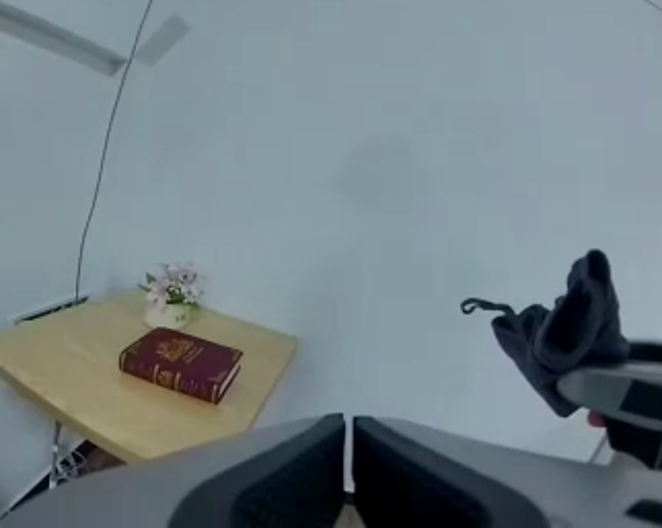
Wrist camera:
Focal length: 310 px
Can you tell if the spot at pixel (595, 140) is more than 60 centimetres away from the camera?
Yes.
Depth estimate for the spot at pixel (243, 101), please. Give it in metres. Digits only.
0.876
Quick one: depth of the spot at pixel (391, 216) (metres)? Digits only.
0.875
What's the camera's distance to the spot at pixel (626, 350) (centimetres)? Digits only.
13.5
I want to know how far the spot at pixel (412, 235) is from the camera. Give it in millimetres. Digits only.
876
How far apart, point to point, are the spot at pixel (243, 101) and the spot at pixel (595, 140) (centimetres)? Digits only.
109.3
